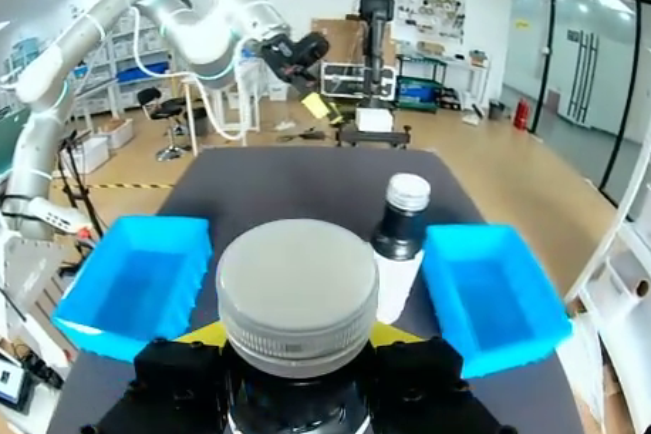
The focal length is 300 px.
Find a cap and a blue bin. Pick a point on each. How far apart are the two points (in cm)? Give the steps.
Cap: pixel (297, 279), depth ≈ 7.8 cm
Blue bin: pixel (501, 312), depth ≈ 36.9 cm
Offset in the image plane ≈ 31.8 cm
Depth offset = 36.9 − 7.8 = 29.1 cm
Straight-line distance = √(offset in the image plane² + depth offset²) = √(31.8² + 29.1²) = 43.1 cm
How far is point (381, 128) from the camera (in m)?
2.595
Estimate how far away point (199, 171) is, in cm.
70.2
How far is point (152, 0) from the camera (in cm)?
57.3
